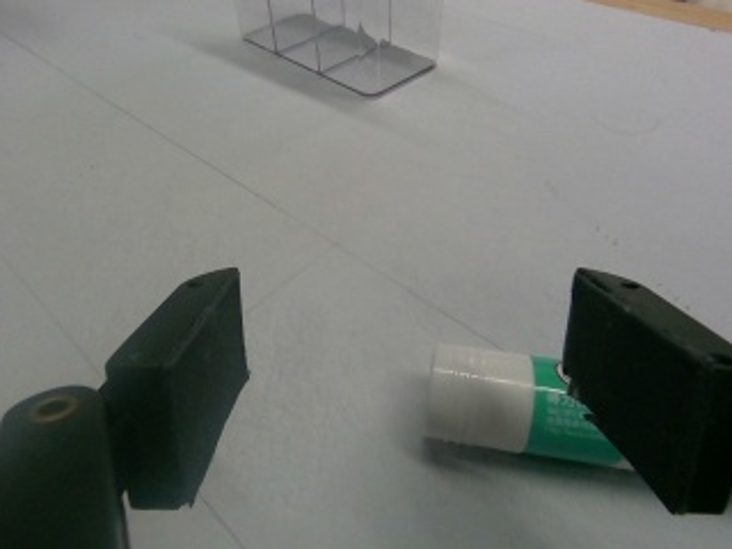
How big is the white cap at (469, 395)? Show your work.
Actual size ≈ 2.6 cm
Edge pixels: (431, 390), (532, 405)
Size in the image = √((532 - 431)² + (405 - 390)²) = 102 px
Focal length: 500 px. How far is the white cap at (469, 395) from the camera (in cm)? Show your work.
Distance = focal length × actual size / size in the image = 500 × 2.6 / 102 = 12.7 cm
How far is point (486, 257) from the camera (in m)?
0.193
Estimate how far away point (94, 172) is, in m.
0.240
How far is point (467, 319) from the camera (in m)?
0.174
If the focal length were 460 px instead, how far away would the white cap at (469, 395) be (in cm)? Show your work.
Distance = focal length × actual size / size in the image = 460 × 2.6 / 102 = 11.7 cm
